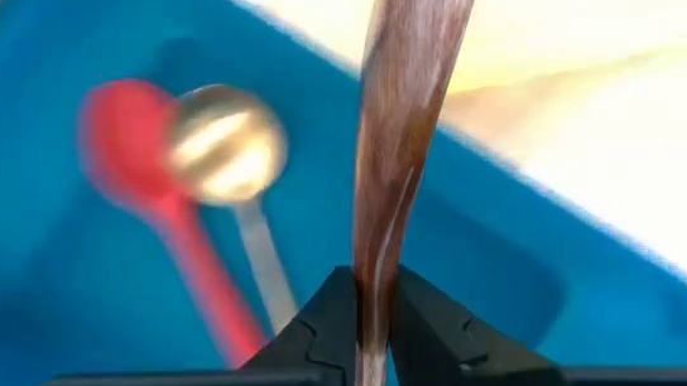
1. ok so point (484, 338) and point (3, 6), which one is further away from the camera in this shot
point (3, 6)
2. Point (259, 265) from point (484, 338), distance (cm)?
14.0 centimetres
3. What distance separates point (546, 210) from point (145, 246) (cm)?
18.9 centimetres
